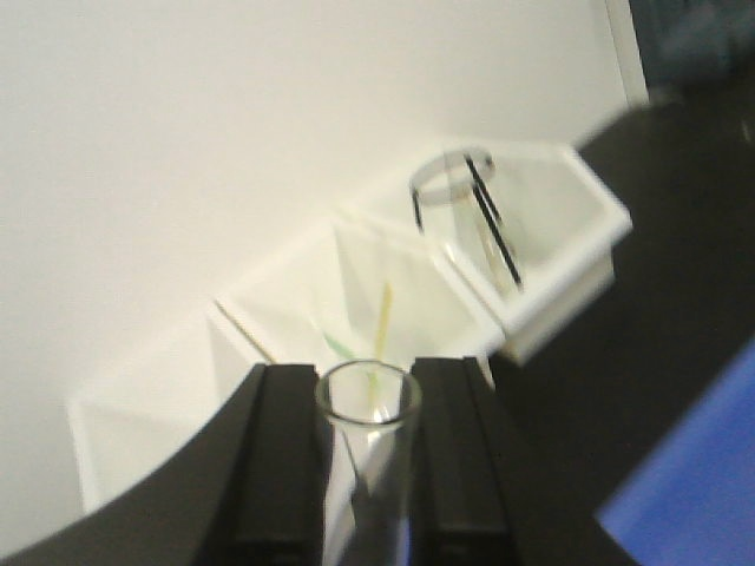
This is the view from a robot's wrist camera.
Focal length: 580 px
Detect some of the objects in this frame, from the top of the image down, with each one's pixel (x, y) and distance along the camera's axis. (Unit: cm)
1. white storage bin: [563, 225]; 55.2 cm
2. white storage bin: [348, 288]; 61.5 cm
3. yellow stick: [387, 294]; 54.9 cm
4. white storage bin: [124, 425]; 53.3 cm
5. blue mat: [691, 501]; 33.4 cm

